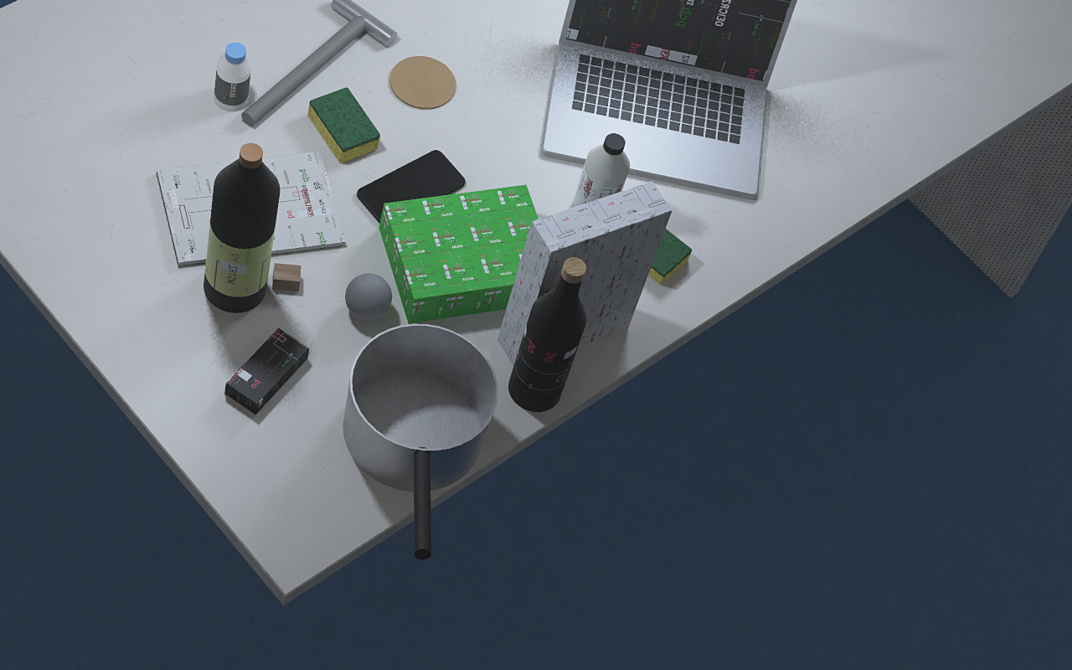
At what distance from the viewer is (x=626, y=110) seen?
361.2cm

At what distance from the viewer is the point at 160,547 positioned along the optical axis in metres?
3.998

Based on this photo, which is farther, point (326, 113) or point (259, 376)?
point (326, 113)

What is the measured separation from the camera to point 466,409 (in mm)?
3273

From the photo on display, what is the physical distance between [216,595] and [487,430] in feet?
3.172

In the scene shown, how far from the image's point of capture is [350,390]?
312.7 cm

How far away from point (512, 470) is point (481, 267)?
92.8cm

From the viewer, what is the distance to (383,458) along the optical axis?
123.52 inches

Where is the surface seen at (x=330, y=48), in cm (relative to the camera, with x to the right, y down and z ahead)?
(-31.0, -43.2, 356.2)

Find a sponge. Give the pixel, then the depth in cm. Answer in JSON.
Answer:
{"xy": [343, 125], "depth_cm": 347.3}

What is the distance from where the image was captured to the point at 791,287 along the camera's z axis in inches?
178.71

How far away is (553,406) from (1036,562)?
136.3 centimetres

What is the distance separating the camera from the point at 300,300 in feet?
10.927

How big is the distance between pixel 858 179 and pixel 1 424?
1.537m

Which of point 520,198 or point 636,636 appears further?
point 636,636

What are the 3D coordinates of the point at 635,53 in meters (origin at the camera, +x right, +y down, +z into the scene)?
(0.154, -0.438, 3.667)

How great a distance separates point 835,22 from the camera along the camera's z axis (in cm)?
380.9

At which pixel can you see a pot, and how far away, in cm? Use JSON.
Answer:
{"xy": [419, 413], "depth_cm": 325.7}
